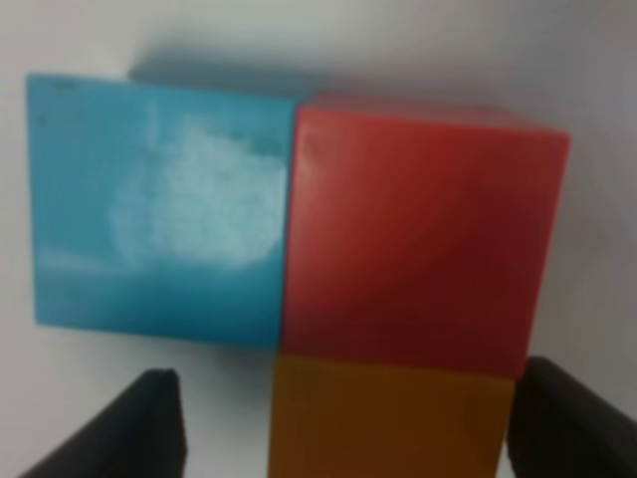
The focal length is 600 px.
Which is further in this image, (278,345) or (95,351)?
(95,351)

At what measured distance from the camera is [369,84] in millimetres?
138

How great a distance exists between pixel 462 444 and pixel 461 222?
1.54 inches

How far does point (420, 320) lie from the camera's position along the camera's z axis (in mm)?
96

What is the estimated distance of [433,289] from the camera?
95mm

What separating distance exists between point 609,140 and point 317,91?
0.067m

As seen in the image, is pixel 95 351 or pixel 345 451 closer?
pixel 345 451

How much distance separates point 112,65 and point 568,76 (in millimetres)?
102

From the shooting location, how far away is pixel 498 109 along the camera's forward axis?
0.432 feet

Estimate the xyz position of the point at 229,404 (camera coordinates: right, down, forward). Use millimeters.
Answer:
(-24, 43, 160)

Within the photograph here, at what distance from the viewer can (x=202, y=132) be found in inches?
3.54

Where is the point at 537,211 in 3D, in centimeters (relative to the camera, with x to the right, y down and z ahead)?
(3.2, -0.4, 9.1)

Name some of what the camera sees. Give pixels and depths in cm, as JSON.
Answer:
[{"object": "orange block", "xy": [390, 416], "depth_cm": 10.2}]

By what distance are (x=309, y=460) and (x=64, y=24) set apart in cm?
10.7

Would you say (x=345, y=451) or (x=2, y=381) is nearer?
(x=345, y=451)

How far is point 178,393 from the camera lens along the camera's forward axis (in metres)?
0.117

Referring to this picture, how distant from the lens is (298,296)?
9.6 cm

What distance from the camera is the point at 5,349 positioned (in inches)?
6.26
